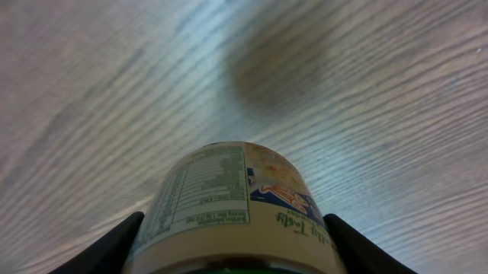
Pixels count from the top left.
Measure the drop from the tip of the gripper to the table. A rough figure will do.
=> ~14cm.
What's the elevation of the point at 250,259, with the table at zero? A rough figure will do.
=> ~17cm.
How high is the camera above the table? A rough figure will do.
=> ~21cm.
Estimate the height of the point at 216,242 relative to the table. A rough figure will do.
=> ~17cm.
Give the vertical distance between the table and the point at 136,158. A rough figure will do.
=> ~0cm.
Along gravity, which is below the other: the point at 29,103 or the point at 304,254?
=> The point at 29,103.
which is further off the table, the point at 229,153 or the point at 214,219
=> The point at 214,219.
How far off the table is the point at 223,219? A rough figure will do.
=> ~16cm.
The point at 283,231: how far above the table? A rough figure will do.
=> ~16cm.
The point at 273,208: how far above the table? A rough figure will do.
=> ~16cm.
